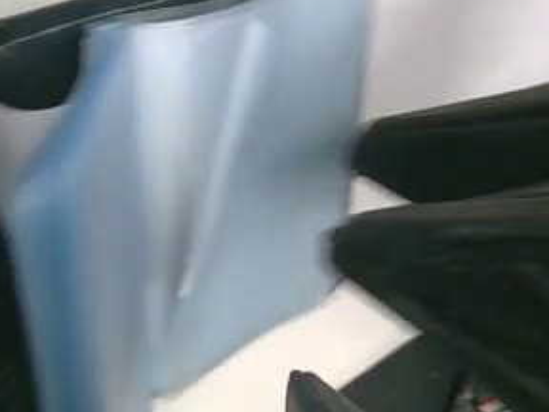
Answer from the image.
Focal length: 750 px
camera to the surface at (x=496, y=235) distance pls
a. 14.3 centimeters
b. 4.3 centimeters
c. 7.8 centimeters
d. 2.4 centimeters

a. 14.3 centimeters

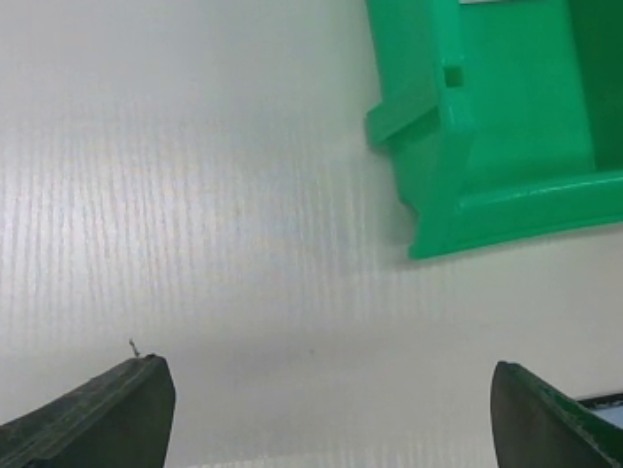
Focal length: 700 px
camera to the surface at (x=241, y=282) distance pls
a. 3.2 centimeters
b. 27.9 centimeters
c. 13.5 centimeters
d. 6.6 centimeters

b. 27.9 centimeters

